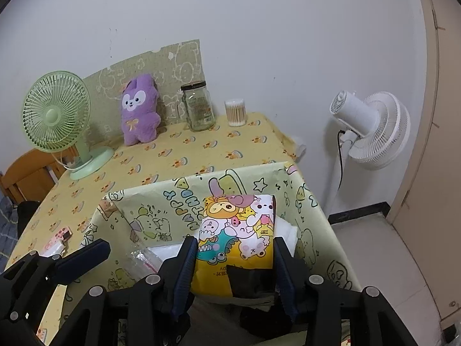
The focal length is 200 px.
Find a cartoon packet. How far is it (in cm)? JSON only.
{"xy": [234, 258], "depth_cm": 10.5}
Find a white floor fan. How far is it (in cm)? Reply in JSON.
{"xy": [377, 123], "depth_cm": 46.5}
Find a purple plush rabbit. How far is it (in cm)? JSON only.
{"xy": [140, 119], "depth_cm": 50.8}
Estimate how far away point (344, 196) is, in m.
0.958
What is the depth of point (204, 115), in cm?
52.0
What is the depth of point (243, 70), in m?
0.547
